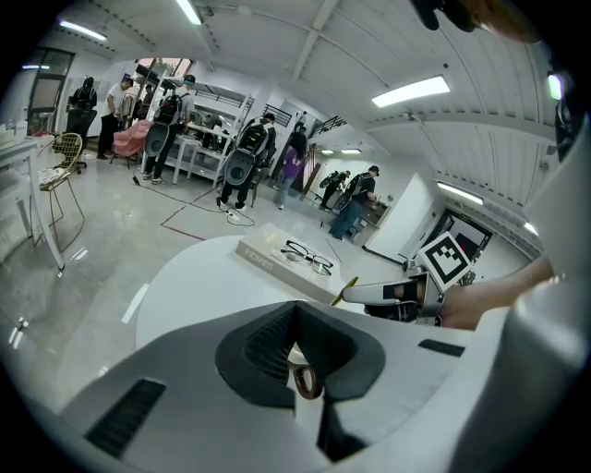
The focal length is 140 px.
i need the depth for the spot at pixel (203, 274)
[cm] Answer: Its depth is about 23.5 centimeters.
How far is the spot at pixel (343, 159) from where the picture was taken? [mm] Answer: About 4881 millimeters.
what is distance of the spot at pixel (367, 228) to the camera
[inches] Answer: That's 130.4 inches.
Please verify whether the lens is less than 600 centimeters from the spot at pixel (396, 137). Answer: yes
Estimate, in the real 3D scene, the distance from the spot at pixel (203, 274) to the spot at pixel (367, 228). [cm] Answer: The distance is about 370.4 centimeters.
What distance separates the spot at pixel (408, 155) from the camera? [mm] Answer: The depth is 2701 millimeters.
